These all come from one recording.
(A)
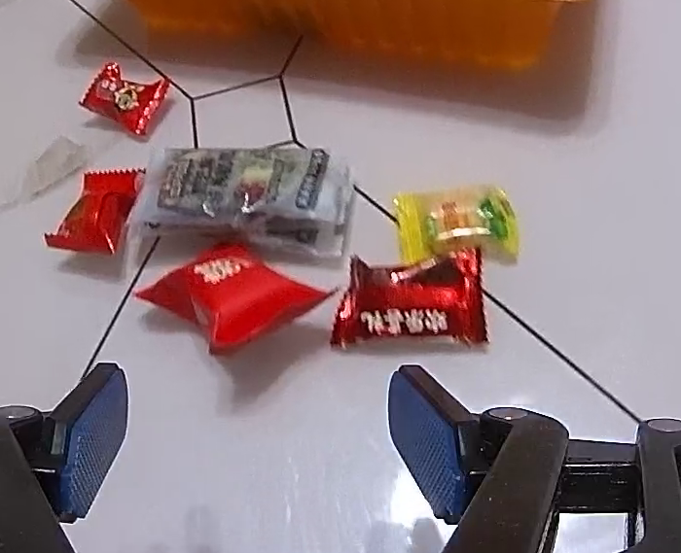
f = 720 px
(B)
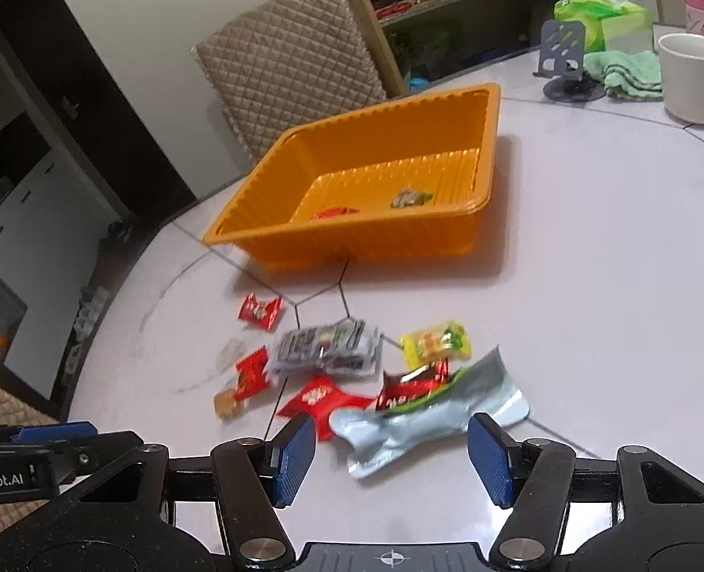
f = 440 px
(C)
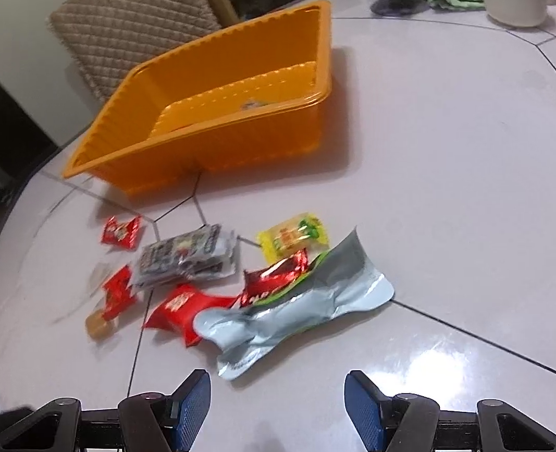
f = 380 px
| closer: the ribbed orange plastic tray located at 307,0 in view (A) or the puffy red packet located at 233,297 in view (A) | the puffy red packet |
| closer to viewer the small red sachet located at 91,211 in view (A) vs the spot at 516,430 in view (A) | the spot at 516,430 in view (A) |
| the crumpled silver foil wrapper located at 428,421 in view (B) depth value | 24.4 cm |
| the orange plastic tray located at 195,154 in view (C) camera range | 34.1 cm |
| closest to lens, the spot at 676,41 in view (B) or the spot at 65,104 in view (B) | the spot at 676,41 in view (B) |
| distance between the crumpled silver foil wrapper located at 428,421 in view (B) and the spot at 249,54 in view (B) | 113.5 cm |
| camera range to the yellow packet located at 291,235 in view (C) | 26.6 cm |
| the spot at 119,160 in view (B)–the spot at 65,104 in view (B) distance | 62.3 cm |
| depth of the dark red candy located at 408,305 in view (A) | 25.4 cm |
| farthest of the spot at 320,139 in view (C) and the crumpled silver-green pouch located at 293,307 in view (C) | the spot at 320,139 in view (C) |
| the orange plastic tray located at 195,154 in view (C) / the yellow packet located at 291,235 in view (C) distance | 13.2 cm |
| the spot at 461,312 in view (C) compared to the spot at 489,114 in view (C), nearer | the spot at 461,312 in view (C) |
